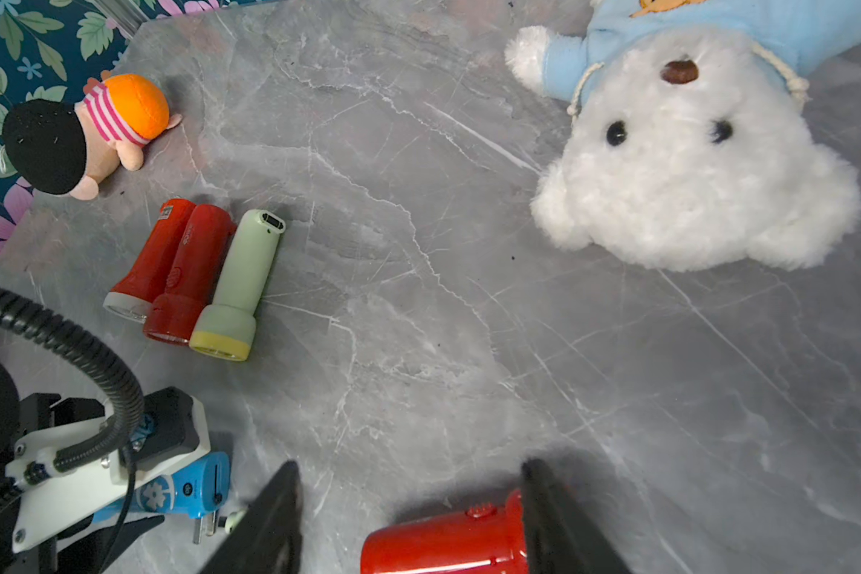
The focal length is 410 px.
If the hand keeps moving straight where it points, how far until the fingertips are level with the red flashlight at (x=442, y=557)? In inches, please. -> 2.4 in
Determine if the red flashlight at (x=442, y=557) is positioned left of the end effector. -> nope
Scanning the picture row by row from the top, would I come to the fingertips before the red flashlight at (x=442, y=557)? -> yep
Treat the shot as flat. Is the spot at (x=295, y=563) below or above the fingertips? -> below
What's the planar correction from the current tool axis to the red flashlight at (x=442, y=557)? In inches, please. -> 0.8 in to the right, then 5.6 in down
